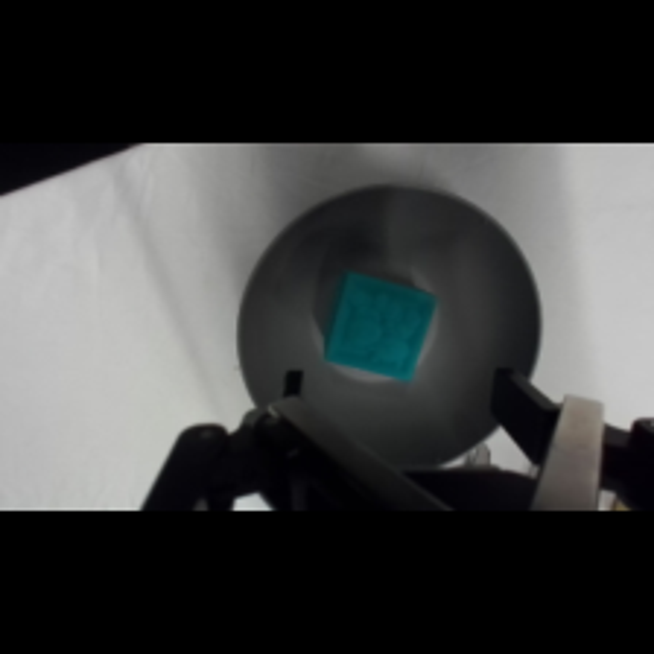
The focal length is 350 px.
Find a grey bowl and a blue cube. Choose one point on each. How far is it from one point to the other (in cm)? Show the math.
Grey bowl: pixel (486, 322), depth ≈ 23.1 cm
Blue cube: pixel (381, 328), depth ≈ 22.0 cm
Difference across the image ≈ 7.1 cm
Depth difference = 23.1 - 22.0 = 1.1 cm
Distance = sqrt(difference across the image^2 + depth difference^2) = sqrt(7.1^2 + 1.1^2) = 7.2 cm
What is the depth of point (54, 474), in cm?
28.3
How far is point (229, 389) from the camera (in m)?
0.269
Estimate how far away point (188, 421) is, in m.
0.273
